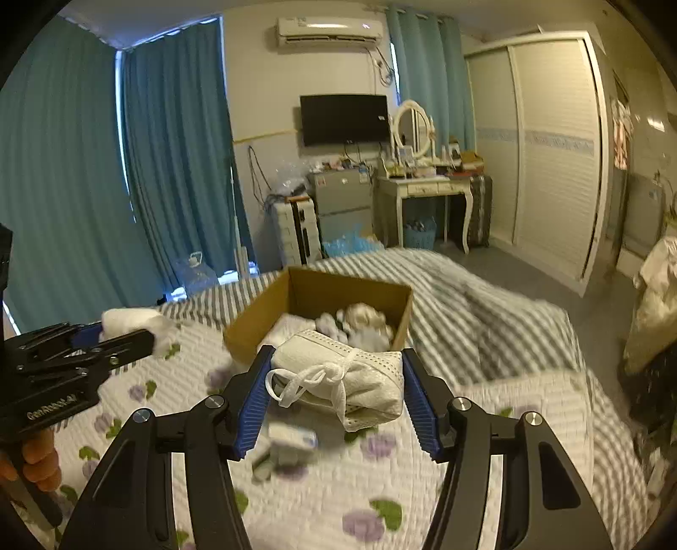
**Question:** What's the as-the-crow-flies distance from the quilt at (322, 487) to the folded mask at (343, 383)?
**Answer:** Around 0.25 m.

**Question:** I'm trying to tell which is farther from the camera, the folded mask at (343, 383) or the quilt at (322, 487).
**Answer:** The quilt.

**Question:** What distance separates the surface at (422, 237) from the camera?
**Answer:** Around 2.01 m.

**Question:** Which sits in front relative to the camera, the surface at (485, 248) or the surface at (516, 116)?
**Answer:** The surface at (516, 116).

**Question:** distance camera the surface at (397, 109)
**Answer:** Around 1.83 m.

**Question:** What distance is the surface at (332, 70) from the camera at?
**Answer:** Around 1.61 m.

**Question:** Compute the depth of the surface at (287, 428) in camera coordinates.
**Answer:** Around 0.25 m.

